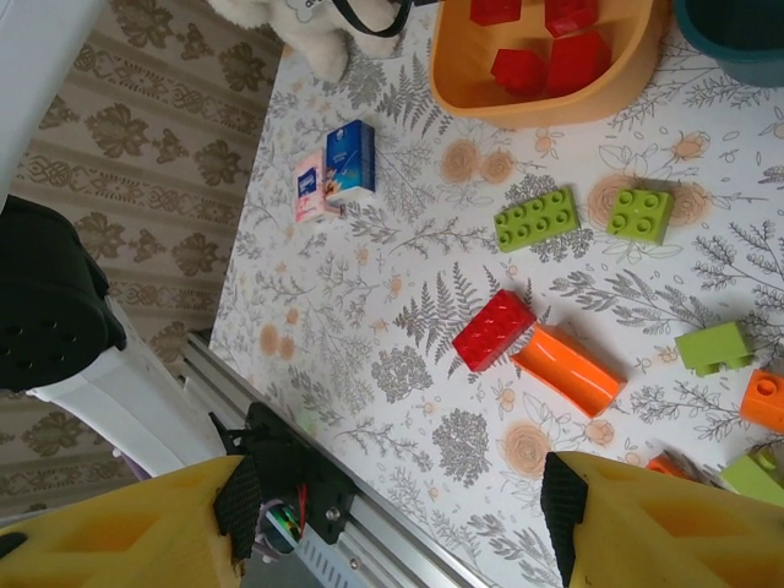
How far must you still advance to be level with the red two-by-four plastic brick @ (x=505, y=317)?
A: 10 inches
B: 15 inches
A: 10 inches
What's the approach-axis offset to the orange lego @ (x=554, y=358) from the fingertips?
A: 8 inches
B: 4 inches
C: 2 inches
A: 8 inches
For alignment with the orange lego @ (x=554, y=358), what lateral step should the arm take?
A: right by 4 inches
B: left by 4 inches
A: right by 4 inches
